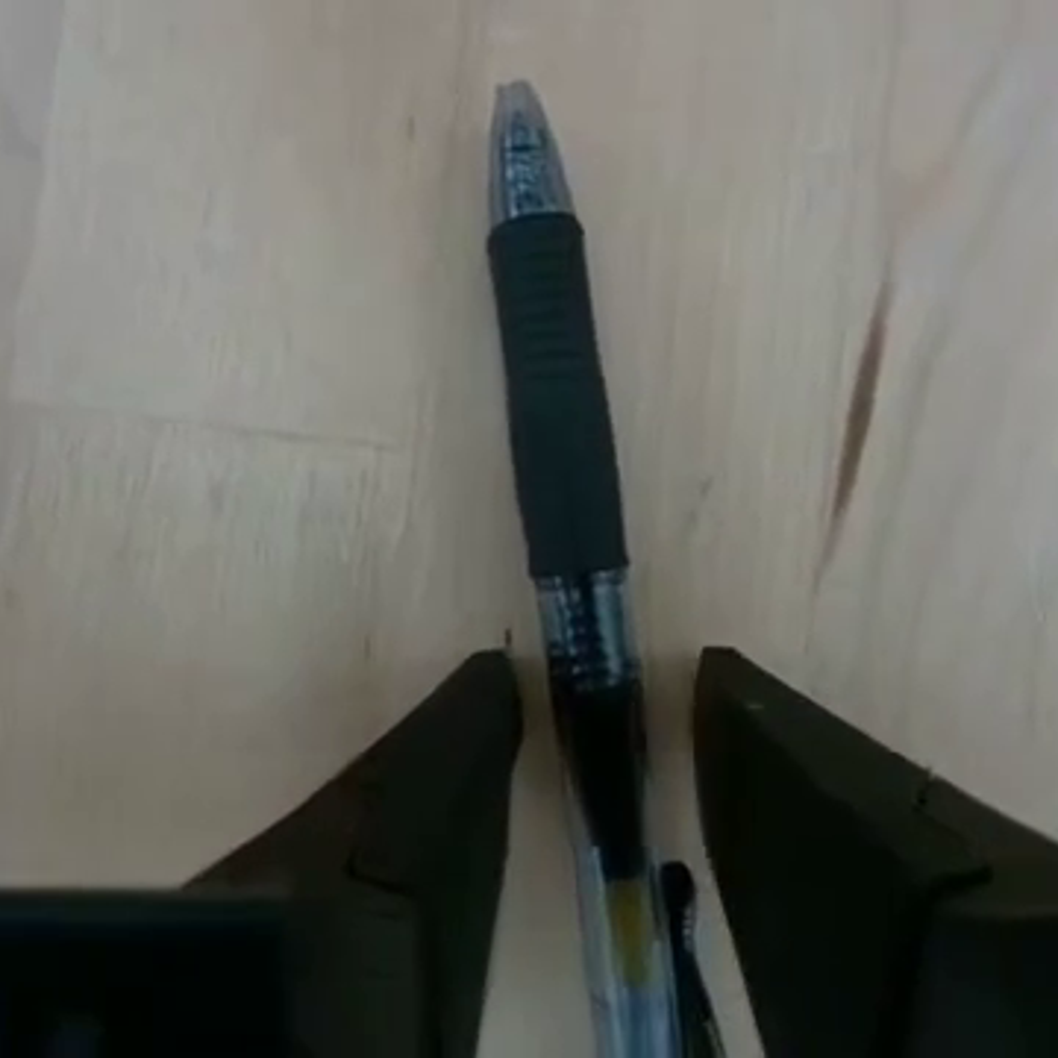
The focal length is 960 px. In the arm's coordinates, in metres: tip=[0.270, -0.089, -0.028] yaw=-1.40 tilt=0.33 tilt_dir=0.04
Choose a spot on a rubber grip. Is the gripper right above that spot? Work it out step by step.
Rubber grip: at (562, 454)
Where the gripper would land: (578, 705)
Gap right in the picture ≈ -0.004 m
Gap up in the picture ≈ 0.027 m
Picture right, in the arm's axes = (cos(yaw), sin(yaw)) = (cos(-1.40), sin(-1.40)) = (0.170, -0.985)
Picture up, in the arm's axes = (-sin(yaw), cos(yaw)) = (0.985, 0.170)
Move = gap right × picture right + gap up × picture up = -0.004 × (0.170, -0.985) + 0.027 × (0.985, 0.170) = (0.026, 0.009) m
Target = tip + move = (0.270, -0.089) + (0.026, 0.009) = (0.296, -0.080) m
Length of the move = √(0.026² + 0.009²) = 0.028 m
Lined up (within 0.02 m)? 0.028 ≥ 0.02, so no
